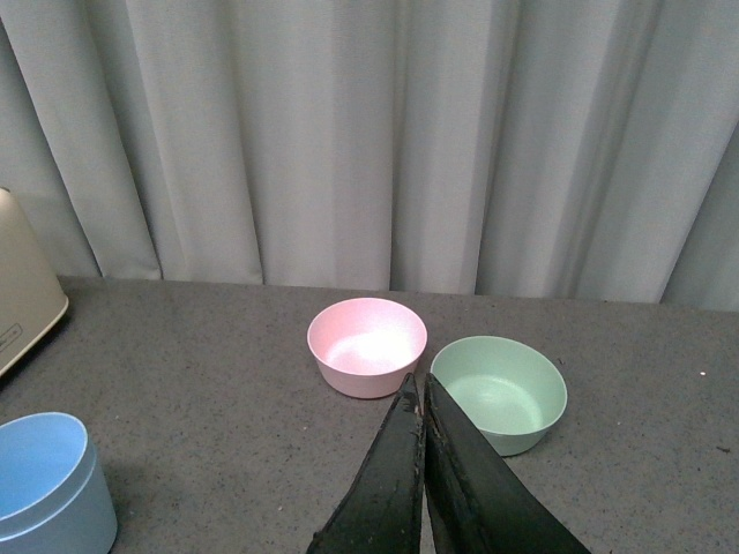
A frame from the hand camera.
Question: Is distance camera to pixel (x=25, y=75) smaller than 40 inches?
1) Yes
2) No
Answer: 1

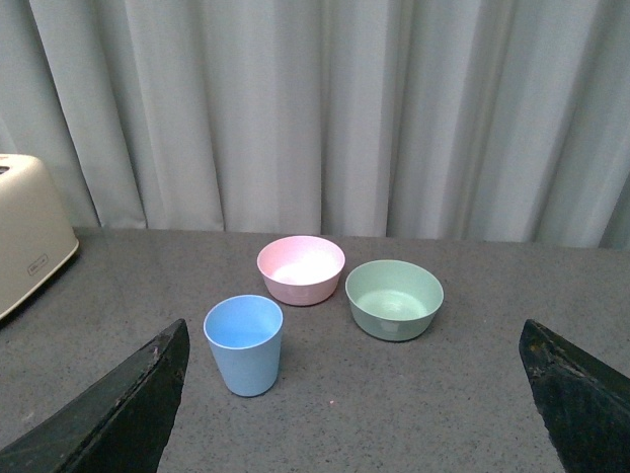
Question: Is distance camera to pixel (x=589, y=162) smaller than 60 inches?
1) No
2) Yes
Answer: 2

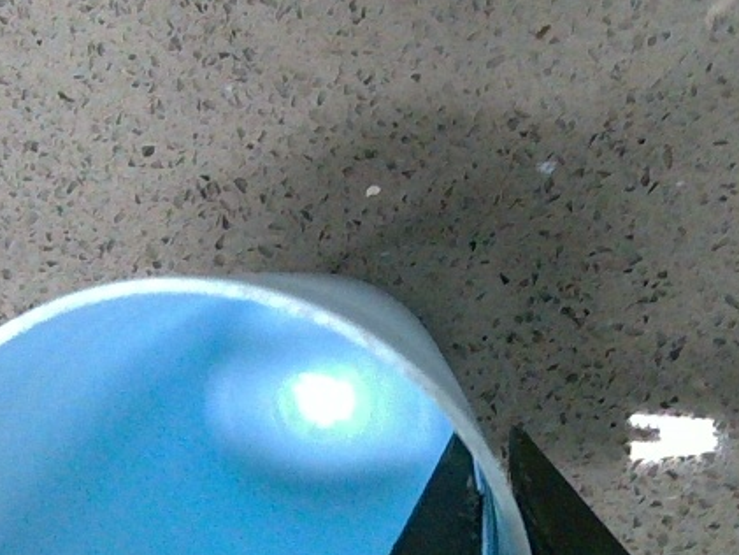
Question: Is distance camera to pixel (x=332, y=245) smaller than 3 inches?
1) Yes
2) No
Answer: 2

